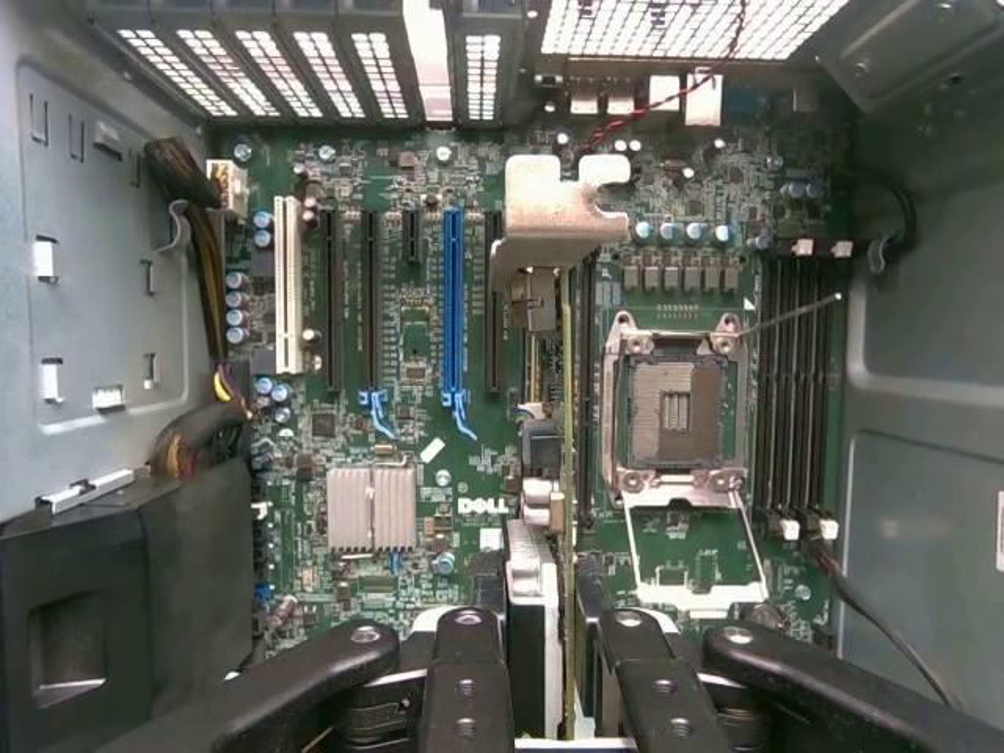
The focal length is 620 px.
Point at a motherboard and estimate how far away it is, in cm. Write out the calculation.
Position in the image: (413, 399)
Edge pixels: (253, 376), (841, 363)
Size in pixels = √((841 - 253)² + (376 - 363)²) = 588 px
Actual size ≈ 30.7 cm
Depth = focal length × actual size / size in pixels = 620 × 30.7 / 588 = 32.4 cm
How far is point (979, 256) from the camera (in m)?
0.245
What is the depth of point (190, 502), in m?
0.238
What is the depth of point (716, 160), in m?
0.317
